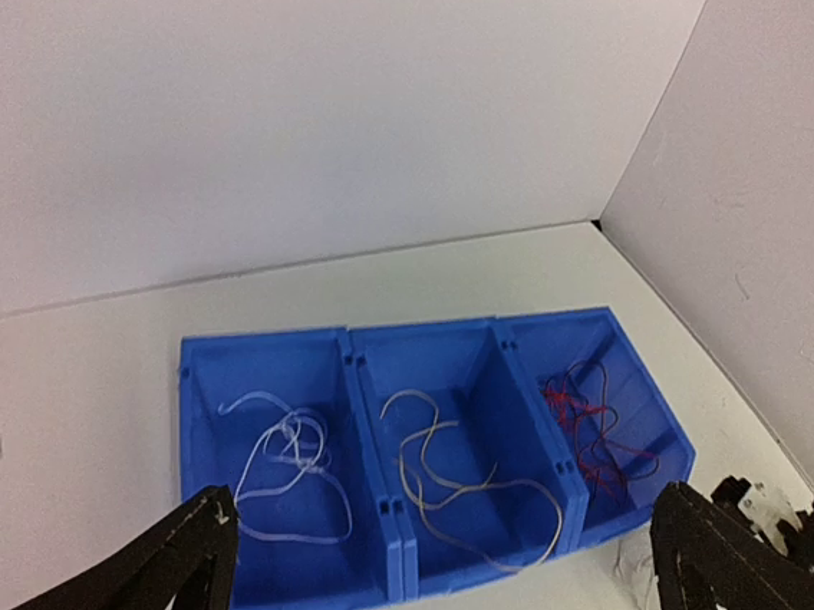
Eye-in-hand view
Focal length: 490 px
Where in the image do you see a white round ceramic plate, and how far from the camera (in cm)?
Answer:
White round ceramic plate not visible
